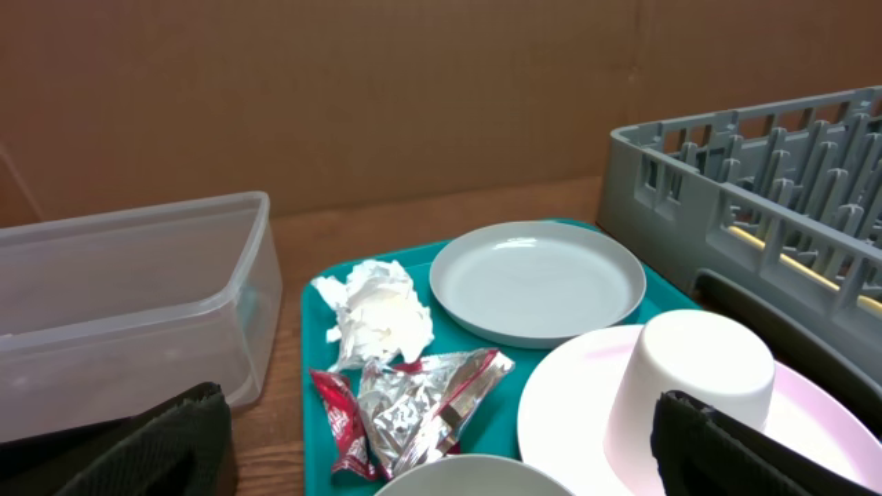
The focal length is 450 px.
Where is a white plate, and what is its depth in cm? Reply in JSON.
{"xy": [538, 281], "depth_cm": 41.9}
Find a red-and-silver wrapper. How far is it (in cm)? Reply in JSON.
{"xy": [421, 397], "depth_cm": 27.5}
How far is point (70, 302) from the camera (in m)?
0.415
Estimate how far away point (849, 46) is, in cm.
60.4
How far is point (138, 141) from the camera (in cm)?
55.0
